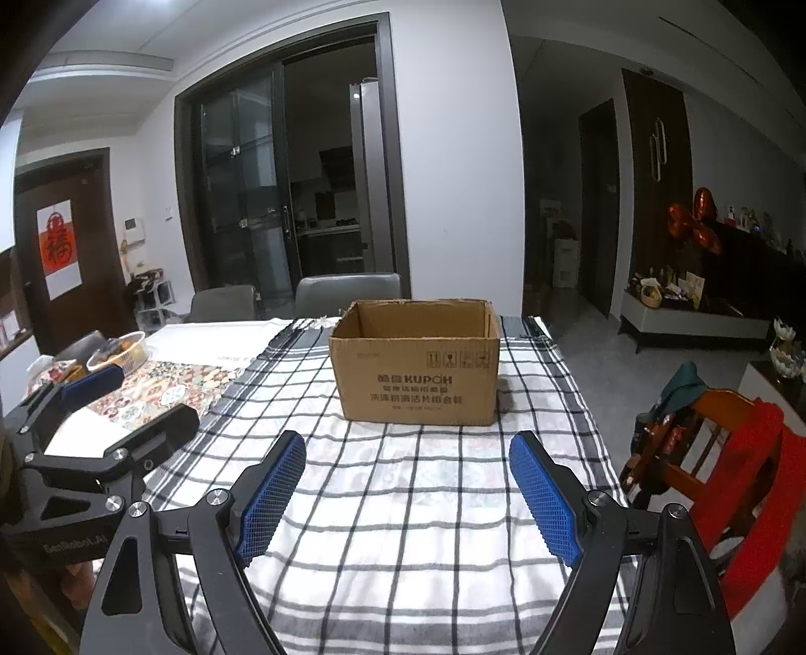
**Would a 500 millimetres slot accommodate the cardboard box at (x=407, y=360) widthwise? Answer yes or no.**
Yes

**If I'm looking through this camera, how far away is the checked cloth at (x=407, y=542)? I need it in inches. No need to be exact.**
Depth: 12 inches.

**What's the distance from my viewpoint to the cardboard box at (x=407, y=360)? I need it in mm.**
The cardboard box at (x=407, y=360) sits about 413 millimetres away.

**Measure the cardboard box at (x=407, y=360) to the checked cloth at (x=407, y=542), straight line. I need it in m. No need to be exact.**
The distance is about 0.23 metres.

